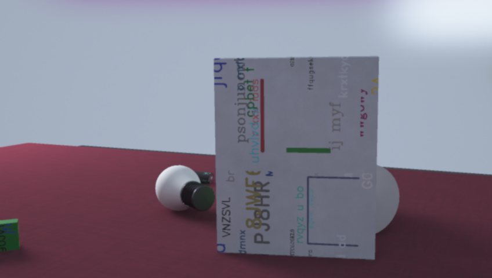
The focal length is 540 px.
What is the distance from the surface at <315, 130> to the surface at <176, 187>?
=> 18.5 centimetres
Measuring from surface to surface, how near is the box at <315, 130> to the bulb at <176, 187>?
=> 5.9 centimetres
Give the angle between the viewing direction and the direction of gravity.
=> 82°
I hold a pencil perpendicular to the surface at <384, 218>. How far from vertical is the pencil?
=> 90°
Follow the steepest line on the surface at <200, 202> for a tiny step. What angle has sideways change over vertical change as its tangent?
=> 0°
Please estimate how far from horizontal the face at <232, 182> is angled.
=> 90°
